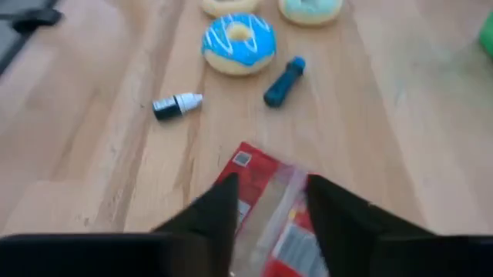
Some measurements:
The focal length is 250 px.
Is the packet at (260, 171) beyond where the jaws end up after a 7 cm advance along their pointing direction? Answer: yes
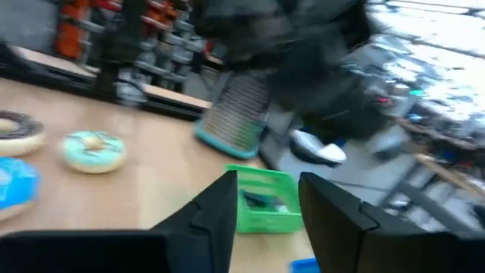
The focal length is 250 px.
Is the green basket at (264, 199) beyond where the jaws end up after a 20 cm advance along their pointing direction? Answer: yes
